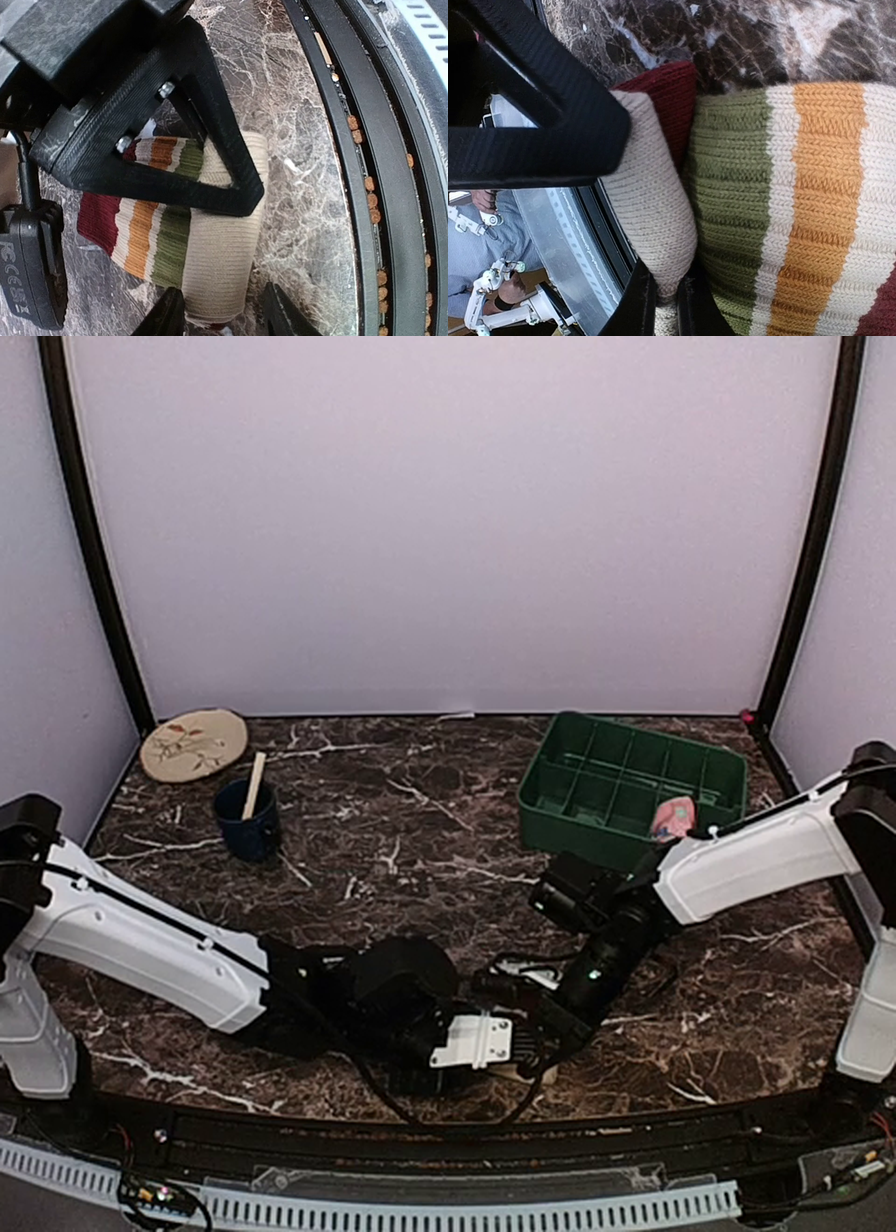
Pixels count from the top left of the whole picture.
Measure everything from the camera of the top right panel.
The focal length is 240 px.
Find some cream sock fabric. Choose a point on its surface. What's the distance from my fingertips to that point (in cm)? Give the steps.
Where the fingertips would meet: at (668, 254), depth ≈ 8.1 cm
Cream sock fabric: at (657, 203), depth ≈ 6.2 cm
Ahead = object depth - fingertip depth = 6.2 - 8.1 = -1.9 cm
Right of the fingertips ≈ -0.3 cm
Down from the fingertips ≈ -2.1 cm
Total distance = √(ahead² + right² + down²) = √((-1.9)² + (-0.3)² + (-2.1)²) = 2.8 cm
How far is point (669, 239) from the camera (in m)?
0.065
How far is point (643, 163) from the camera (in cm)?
6.0
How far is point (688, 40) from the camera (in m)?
0.067
